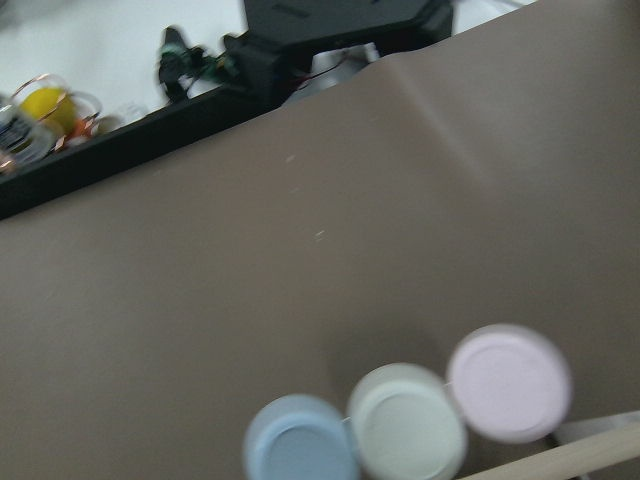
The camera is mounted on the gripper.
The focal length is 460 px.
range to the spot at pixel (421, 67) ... 53.9 cm
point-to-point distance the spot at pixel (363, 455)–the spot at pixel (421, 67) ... 44.2 cm
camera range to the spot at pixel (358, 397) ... 25.9 cm
